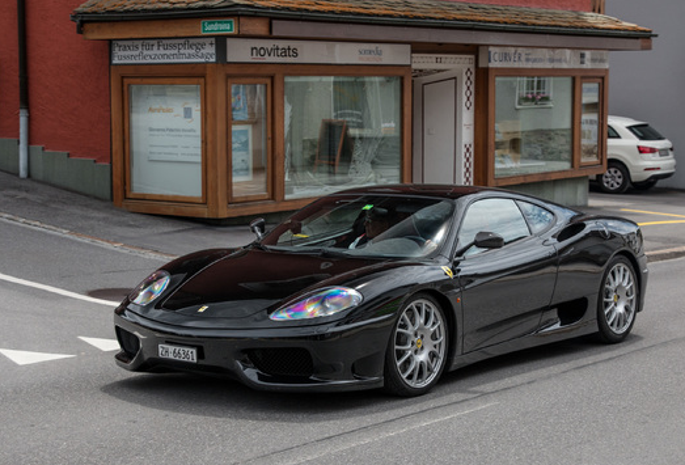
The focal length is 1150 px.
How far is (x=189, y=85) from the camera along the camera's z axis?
51.6ft

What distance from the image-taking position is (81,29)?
53.0 ft

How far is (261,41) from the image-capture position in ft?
51.4

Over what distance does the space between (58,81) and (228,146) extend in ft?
11.7

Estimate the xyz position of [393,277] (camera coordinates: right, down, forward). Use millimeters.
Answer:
(319, 278, 7156)

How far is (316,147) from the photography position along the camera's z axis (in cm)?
1724

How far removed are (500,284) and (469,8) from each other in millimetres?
11976

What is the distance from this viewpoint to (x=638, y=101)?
30.3m

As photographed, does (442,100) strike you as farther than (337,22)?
Yes

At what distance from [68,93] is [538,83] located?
8.84 m

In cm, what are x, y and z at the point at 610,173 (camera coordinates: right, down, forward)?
(634, -139, 2695)

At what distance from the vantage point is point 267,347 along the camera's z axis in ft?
21.9

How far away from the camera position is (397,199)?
826cm

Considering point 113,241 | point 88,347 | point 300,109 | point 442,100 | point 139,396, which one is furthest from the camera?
point 442,100

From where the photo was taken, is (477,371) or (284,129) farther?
(284,129)

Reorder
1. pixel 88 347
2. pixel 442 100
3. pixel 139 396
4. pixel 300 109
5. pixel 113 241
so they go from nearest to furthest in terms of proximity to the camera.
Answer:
1. pixel 139 396
2. pixel 88 347
3. pixel 113 241
4. pixel 300 109
5. pixel 442 100

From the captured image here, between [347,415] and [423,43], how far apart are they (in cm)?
1295

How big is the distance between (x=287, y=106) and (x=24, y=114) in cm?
443

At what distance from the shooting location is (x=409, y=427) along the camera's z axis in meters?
6.50

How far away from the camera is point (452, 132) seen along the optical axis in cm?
2022

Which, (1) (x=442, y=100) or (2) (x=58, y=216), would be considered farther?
(1) (x=442, y=100)

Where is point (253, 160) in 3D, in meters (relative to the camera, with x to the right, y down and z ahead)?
(-1.26, -1.02, 16.23)

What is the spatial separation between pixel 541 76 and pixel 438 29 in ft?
15.3
